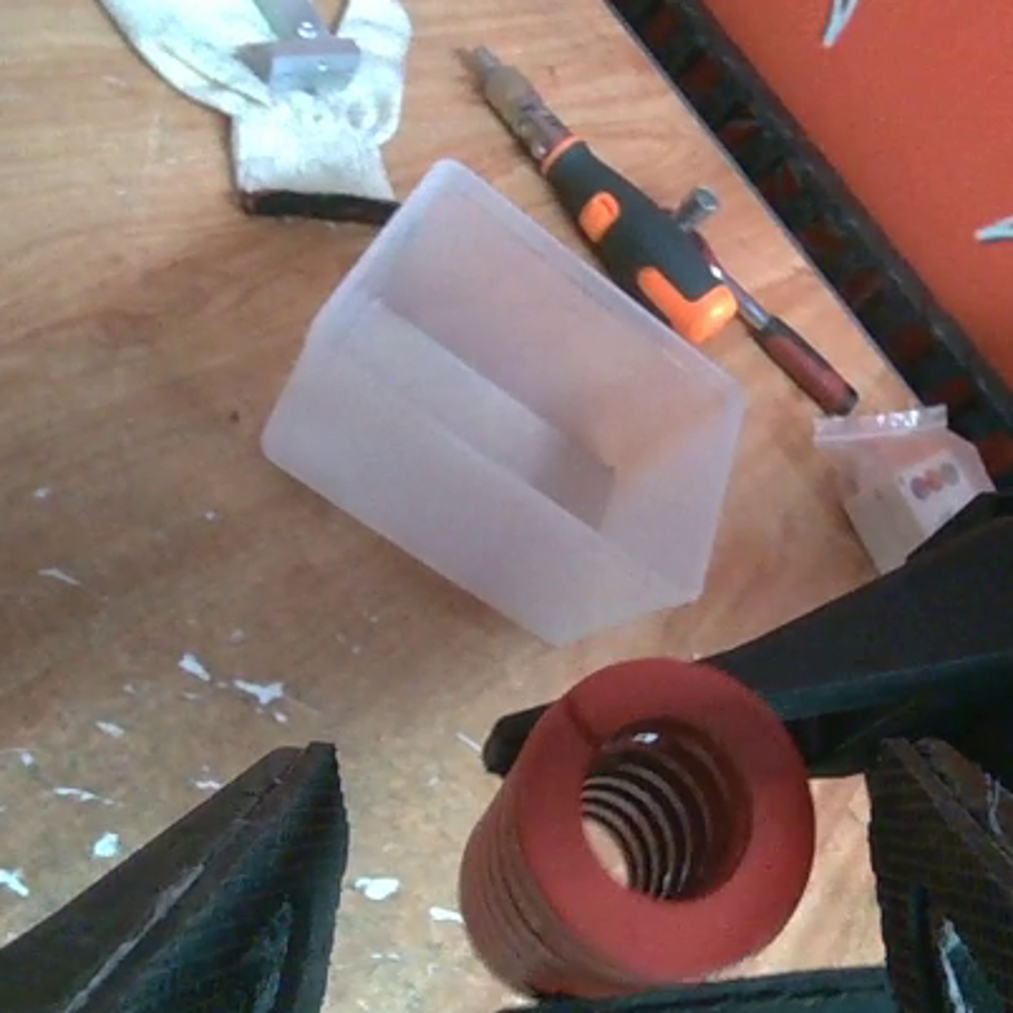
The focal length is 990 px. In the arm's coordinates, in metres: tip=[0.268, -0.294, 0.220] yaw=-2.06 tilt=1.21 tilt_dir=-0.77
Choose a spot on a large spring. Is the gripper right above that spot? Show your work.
Large spring: pixel (641, 845)
Going straight down, the gripper lands at: (602, 787)
Error right in the image: about 0.022 m
Error up in the image: about 0.004 m
Image right, in the arm's axes = (cos(yaw), sin(yaw)) = (cos(-2.06), sin(-2.06)) = (-0.470, -0.883)
Image up, in the arm's axes = (-sin(yaw), cos(yaw)) = (0.883, -0.470)
Move = error right * image right + error up * image up = 0.022 * (-0.470, -0.883) + 0.004 * (0.883, -0.470) = (-0.007, -0.021) m
Target = tip + move = (0.268, -0.294) + (-0.007, -0.021) = (0.261, -0.315) m
Length of the move = sqrt((-0.007)^2 + (-0.021)^2) = 0.022 m
Lined up (within 0.02 m)? 0.022 >= 0.02, so no
